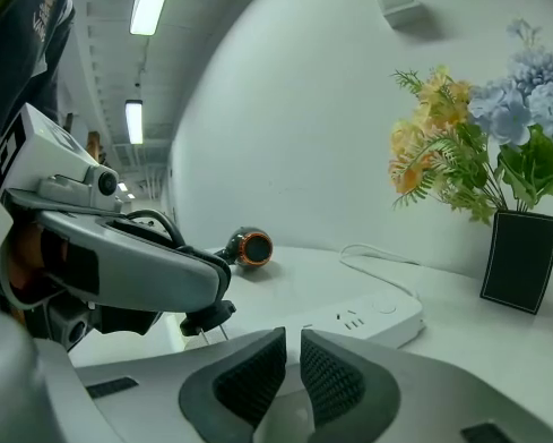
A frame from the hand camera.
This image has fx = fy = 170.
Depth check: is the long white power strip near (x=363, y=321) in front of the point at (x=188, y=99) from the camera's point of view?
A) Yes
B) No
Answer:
A) Yes
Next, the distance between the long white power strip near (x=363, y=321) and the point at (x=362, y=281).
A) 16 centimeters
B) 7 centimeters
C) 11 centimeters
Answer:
A) 16 centimeters
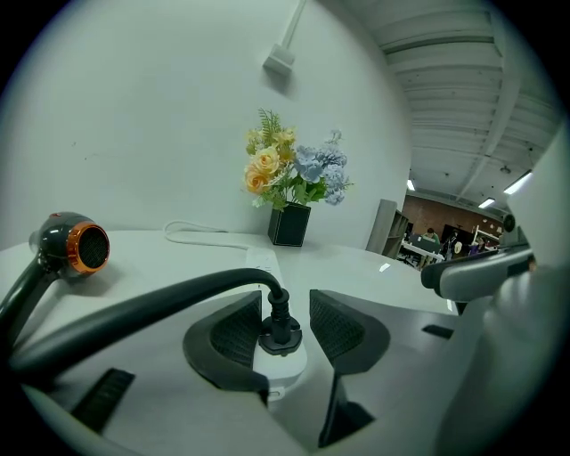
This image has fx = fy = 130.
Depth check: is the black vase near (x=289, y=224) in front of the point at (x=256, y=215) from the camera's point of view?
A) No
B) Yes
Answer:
B) Yes
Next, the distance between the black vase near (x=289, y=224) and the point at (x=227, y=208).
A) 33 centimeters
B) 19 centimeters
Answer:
B) 19 centimeters
